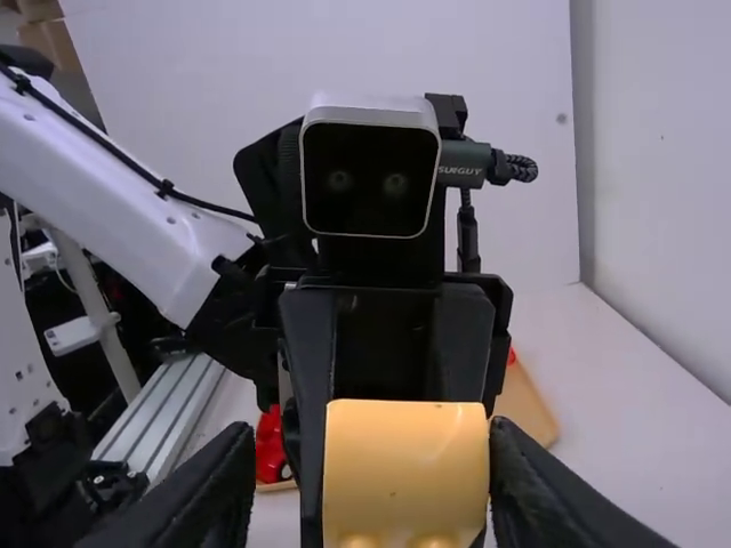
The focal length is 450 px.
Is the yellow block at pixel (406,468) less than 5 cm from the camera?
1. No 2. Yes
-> 1
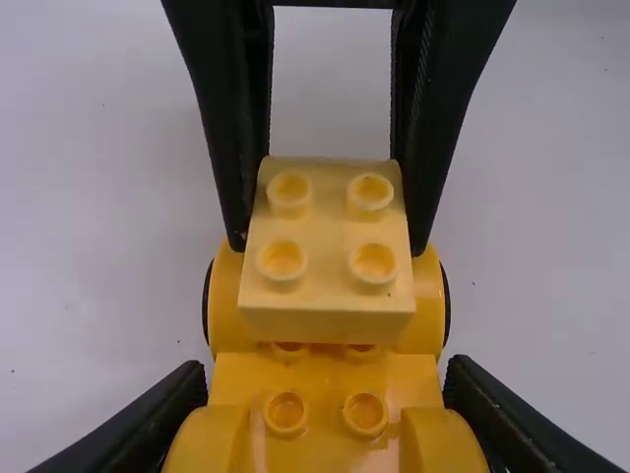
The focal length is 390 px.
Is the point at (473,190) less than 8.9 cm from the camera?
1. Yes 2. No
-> 2
